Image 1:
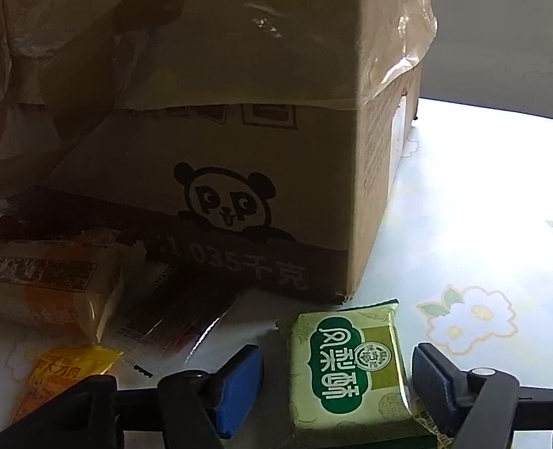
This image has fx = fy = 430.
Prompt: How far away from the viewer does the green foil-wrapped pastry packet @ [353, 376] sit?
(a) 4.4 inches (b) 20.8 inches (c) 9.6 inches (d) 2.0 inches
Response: a

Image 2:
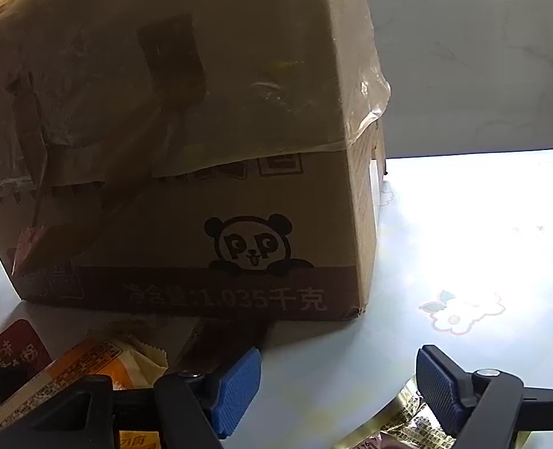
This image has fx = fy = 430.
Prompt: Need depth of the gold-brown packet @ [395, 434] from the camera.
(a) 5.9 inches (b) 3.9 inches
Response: a

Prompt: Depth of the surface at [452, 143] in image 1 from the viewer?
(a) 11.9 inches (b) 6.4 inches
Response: a

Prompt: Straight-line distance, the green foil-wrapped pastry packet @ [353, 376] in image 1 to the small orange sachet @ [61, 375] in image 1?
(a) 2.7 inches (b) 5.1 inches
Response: b

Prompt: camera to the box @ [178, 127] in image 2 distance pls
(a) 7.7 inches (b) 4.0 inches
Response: a

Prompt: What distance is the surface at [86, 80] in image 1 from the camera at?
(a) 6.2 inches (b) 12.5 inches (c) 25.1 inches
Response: a

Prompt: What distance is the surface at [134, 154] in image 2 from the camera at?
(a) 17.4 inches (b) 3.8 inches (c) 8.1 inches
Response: c

